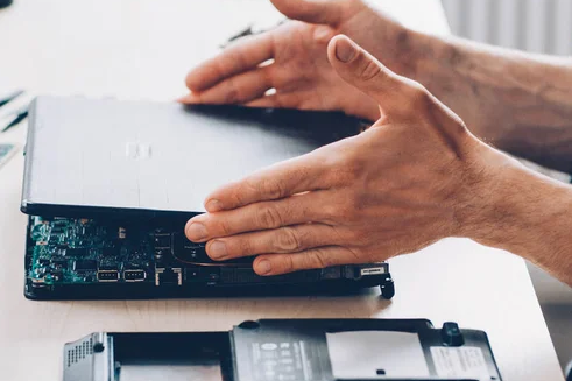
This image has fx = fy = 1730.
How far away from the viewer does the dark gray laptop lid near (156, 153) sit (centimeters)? 110.4 cm
